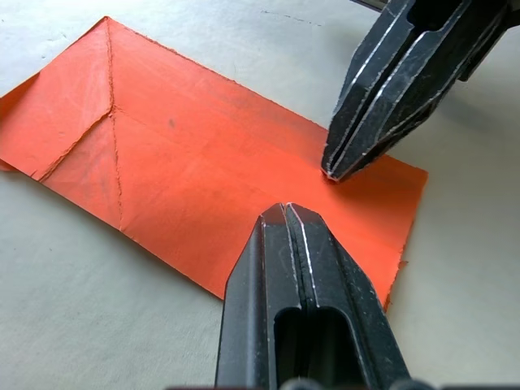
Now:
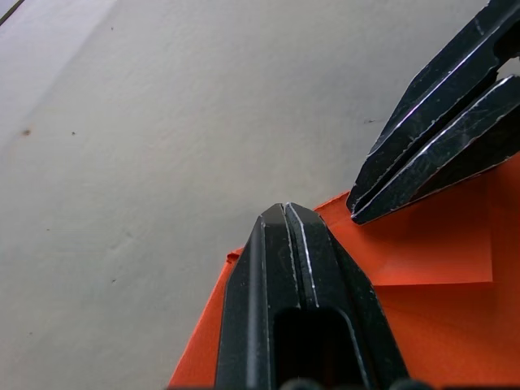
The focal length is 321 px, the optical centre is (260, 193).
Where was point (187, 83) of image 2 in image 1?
out of view
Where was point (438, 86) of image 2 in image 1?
moved
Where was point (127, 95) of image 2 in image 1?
out of view
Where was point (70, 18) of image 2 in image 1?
out of view
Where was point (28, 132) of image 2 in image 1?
out of view
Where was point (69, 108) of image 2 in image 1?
out of view
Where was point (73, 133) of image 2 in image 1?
out of view
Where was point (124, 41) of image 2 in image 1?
out of view
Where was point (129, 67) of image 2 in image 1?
out of view
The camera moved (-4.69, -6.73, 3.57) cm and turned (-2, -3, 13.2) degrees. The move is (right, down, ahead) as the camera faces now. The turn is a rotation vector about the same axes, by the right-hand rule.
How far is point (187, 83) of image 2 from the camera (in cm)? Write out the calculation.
In image 1: out of view, so can't triangulate
Depth by eye ≈ 14.0 cm
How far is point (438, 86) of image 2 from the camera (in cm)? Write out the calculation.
In image 1: it moved, so can't triangulate
Depth by eye ≈ 8.4 cm
